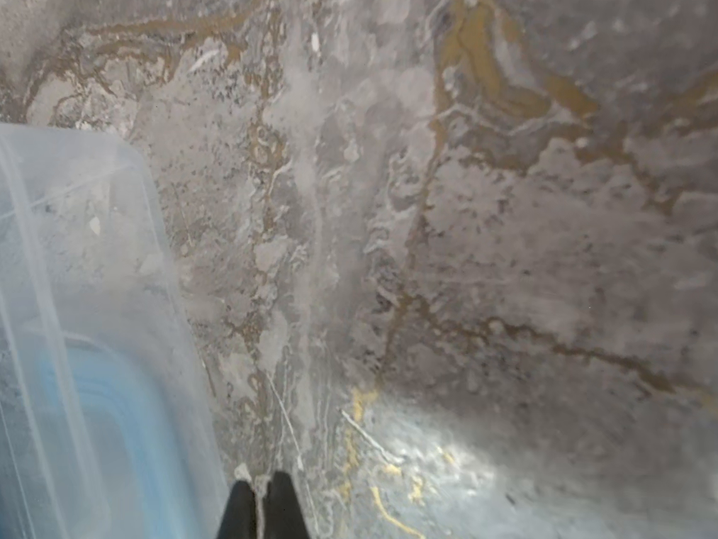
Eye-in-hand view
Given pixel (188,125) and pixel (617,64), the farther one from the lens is pixel (188,125).
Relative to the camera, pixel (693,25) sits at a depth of 8 cm.
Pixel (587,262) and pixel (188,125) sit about 10 cm from each other.
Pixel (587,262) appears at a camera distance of 10 cm.
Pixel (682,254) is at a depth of 9 cm.
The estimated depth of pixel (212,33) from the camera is 11 cm.
